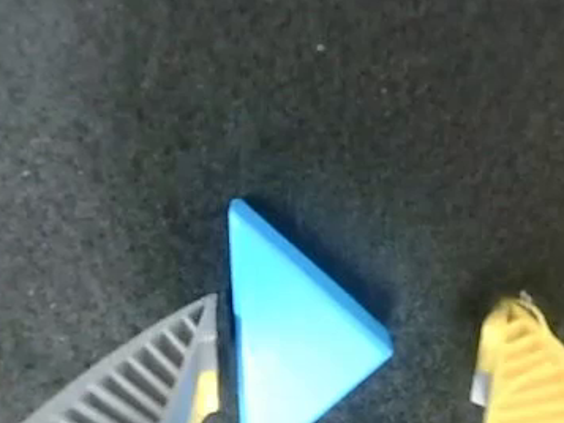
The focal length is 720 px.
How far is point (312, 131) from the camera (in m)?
0.11
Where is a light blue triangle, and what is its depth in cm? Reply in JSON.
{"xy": [288, 336], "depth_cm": 11.0}
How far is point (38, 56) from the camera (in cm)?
10.6
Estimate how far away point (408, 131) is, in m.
0.11
